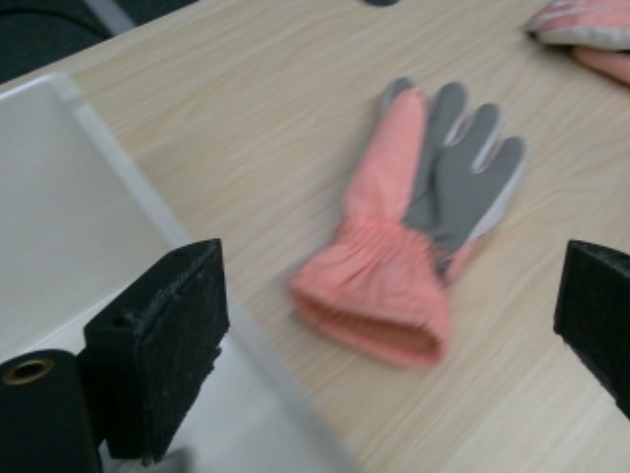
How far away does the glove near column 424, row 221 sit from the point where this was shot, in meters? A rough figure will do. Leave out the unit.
0.26
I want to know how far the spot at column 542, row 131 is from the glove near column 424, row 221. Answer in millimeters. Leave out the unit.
170
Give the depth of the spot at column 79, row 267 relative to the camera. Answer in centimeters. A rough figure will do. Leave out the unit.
25
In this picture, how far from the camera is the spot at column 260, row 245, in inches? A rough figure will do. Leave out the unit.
12
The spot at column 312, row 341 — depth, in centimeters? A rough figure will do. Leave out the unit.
27
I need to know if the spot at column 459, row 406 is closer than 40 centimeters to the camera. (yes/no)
yes
